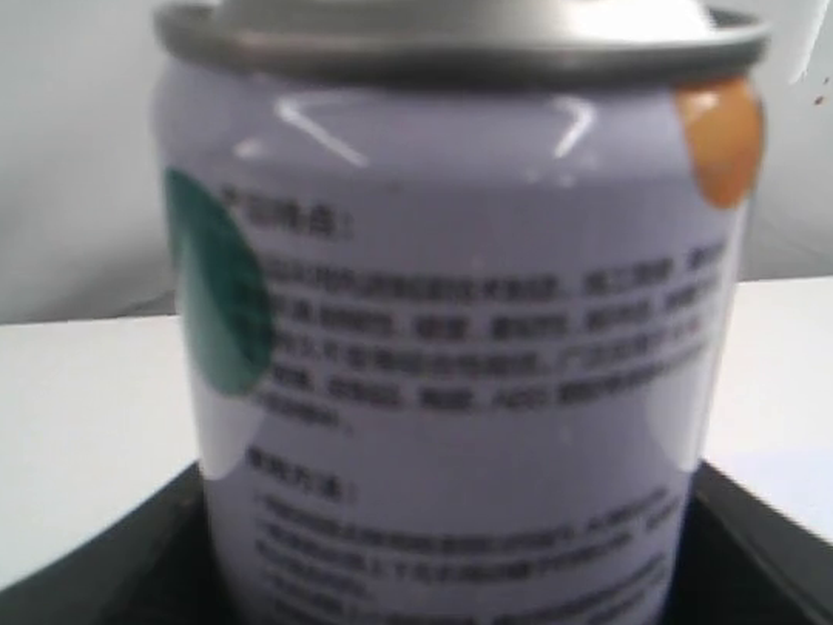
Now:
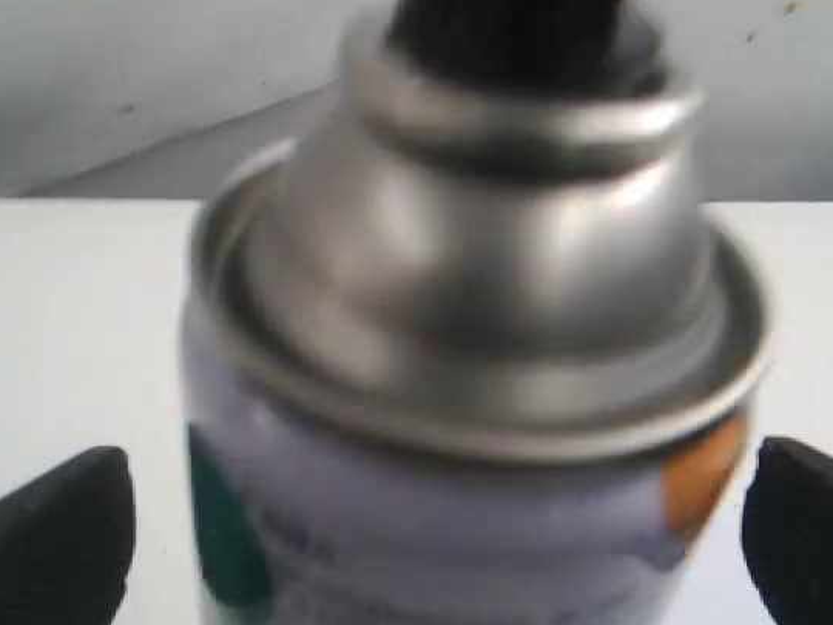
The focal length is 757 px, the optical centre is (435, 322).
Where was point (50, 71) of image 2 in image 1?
[167, 241]
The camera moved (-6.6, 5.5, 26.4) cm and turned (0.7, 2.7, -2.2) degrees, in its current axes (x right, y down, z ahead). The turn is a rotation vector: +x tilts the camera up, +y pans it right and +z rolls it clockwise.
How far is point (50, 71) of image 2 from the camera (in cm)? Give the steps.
In image 1: (167, 241)
Lens distortion: small
Without the rotation = (167, 241) rotated by (-0.7, -2.7, 2.2) degrees = (130, 238)
Shift in y = 238 - 71 = 167 px
Pixels from centre = 238 - 322 = -84 px
Depth = (focal length * move down - pixels from centre * move ahead) / shift = (757 * 5.5 - (-84) * 26.4) / 167 = (4163.5 - (-2217.6)) / 167 = 6381.1 / 167 = 38.2 cm
